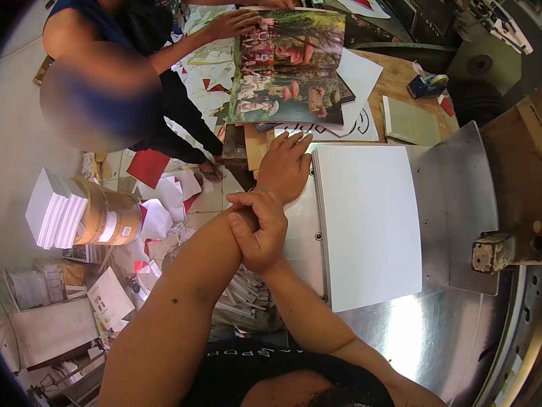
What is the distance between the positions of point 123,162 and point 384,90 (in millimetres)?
1564

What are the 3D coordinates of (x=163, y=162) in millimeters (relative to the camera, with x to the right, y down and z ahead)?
(-716, -269, 1247)

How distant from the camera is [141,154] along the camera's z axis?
48.46 inches

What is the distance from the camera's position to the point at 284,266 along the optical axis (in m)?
0.33

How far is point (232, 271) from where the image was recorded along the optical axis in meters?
0.29

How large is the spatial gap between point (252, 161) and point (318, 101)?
23.2cm

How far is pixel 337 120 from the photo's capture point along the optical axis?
0.49 meters

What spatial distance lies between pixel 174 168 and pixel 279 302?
45.55 inches

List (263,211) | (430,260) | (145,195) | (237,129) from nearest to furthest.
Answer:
(263,211)
(430,260)
(237,129)
(145,195)

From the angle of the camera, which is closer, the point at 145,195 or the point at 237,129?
the point at 237,129

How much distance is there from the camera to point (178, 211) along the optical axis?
1.17 m

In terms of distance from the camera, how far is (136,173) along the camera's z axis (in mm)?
1217

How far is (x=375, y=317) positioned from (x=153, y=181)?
1.36 m

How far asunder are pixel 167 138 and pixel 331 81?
0.68m

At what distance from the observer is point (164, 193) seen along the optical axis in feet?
3.93

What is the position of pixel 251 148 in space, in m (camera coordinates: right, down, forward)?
(-0.051, -0.140, 0.528)

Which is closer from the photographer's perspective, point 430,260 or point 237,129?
point 430,260

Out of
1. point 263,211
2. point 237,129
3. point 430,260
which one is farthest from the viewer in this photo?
point 237,129

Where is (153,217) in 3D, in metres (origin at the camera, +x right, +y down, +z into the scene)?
(-0.736, 0.088, 1.160)

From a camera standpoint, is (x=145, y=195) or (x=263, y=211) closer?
(x=263, y=211)

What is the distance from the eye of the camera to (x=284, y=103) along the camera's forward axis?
49.1 cm

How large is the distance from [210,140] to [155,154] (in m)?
0.51

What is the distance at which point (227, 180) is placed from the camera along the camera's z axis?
1230 millimetres
